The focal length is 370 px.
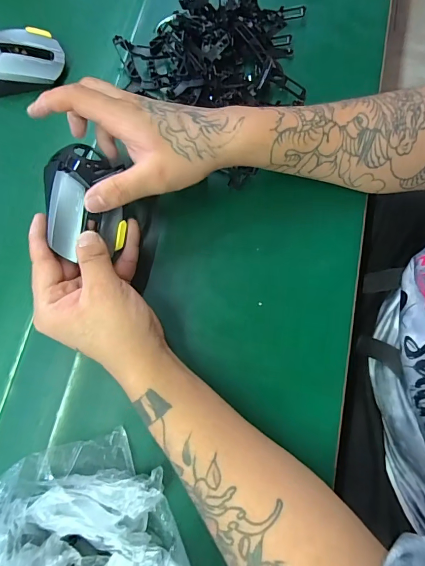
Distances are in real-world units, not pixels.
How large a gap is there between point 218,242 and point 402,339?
20.1 cm

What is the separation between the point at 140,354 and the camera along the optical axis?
28.0cm

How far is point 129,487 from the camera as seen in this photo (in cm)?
30.6

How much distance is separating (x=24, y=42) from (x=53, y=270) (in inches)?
11.01

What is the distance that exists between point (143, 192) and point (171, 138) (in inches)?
1.92

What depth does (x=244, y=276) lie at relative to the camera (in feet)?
1.220

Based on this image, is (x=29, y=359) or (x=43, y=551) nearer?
(x=43, y=551)

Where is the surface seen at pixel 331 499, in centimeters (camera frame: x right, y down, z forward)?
(9.2, 16.7, 30.5)

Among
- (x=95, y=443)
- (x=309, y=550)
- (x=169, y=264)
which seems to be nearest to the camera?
(x=309, y=550)

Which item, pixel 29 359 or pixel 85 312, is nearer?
pixel 85 312

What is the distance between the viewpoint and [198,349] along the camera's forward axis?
1.151 feet

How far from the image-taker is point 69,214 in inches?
11.71

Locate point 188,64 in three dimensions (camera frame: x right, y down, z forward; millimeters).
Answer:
(-26, -230, 365)

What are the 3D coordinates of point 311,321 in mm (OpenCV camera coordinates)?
(96, 36, 367)

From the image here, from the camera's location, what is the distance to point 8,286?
0.374 meters

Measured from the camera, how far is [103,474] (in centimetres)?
30.9

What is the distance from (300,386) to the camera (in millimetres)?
353

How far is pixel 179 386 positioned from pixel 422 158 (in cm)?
30.1

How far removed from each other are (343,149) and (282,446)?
26.7cm

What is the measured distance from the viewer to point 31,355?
347 millimetres

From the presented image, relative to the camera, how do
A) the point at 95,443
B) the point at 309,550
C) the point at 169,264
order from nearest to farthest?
the point at 309,550
the point at 95,443
the point at 169,264

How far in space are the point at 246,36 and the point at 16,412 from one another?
17.40 inches

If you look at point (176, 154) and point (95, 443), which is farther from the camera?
point (95, 443)
